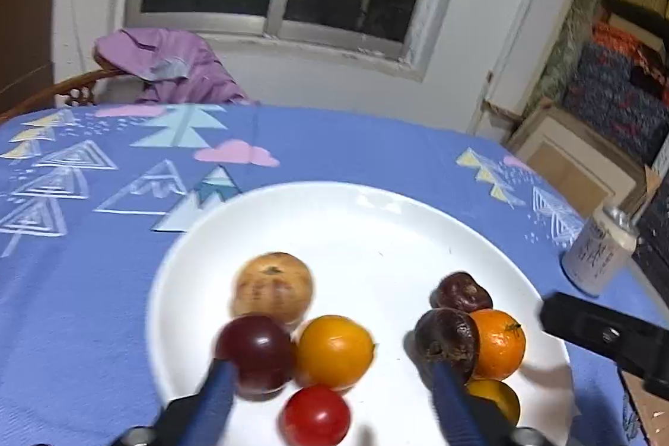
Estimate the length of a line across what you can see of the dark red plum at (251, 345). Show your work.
Physical size ≈ 3.7 cm
Edges: (233, 319), (280, 387)
Size in pixels = √((280 − 233)² + (387 − 319)²) = 83 px
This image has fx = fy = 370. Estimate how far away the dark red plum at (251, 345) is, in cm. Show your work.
Distance from the camera = focal length × physical size ÷ size in pixels = 370 × 3.7 ÷ 83 = 16.5 cm
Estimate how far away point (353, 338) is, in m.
0.167
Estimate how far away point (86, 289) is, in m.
0.198
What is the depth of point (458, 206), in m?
0.390
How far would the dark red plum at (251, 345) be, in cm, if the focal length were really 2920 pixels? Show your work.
Distance from the camera = focal length × physical size ÷ size in pixels = 2920 × 3.7 ÷ 83 = 130.2 cm
